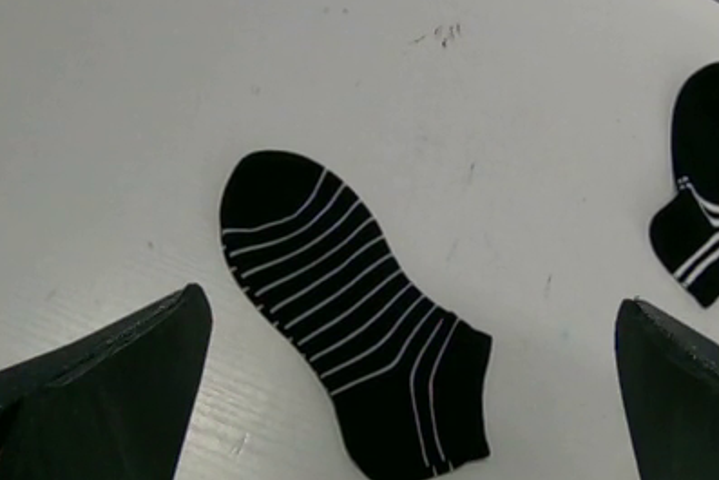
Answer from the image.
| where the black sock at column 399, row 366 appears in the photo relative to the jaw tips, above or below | Below. |
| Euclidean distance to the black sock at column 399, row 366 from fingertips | 25 centimetres. |
